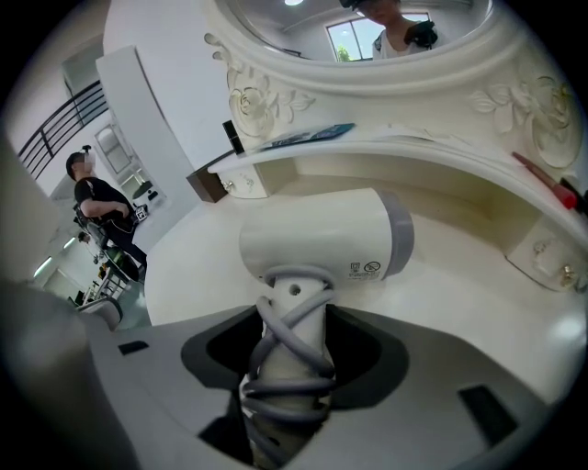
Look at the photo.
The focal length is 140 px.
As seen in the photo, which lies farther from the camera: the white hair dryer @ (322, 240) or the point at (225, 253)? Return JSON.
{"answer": "point at (225, 253)"}
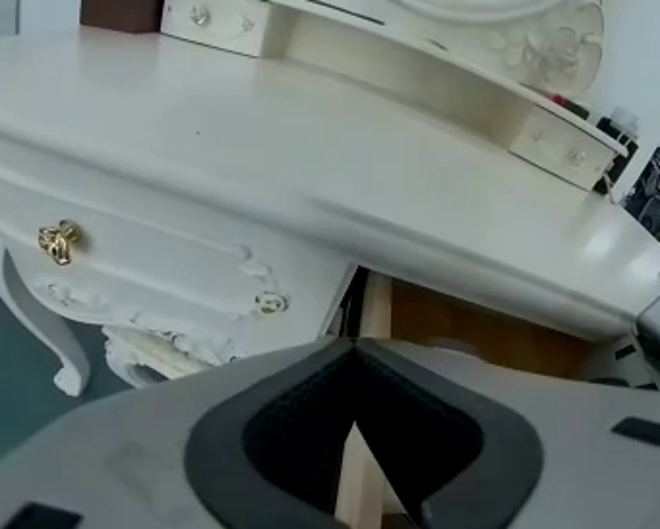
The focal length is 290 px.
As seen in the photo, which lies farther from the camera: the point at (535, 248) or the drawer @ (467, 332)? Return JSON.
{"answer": "drawer @ (467, 332)"}
